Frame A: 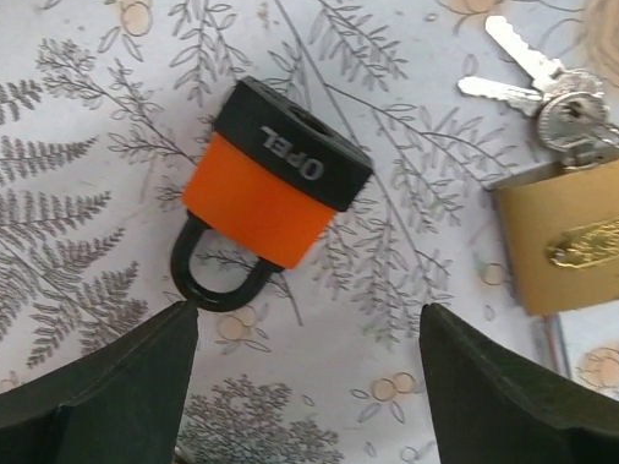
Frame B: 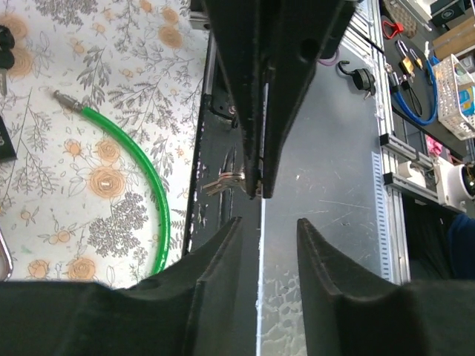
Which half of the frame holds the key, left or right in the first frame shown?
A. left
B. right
B
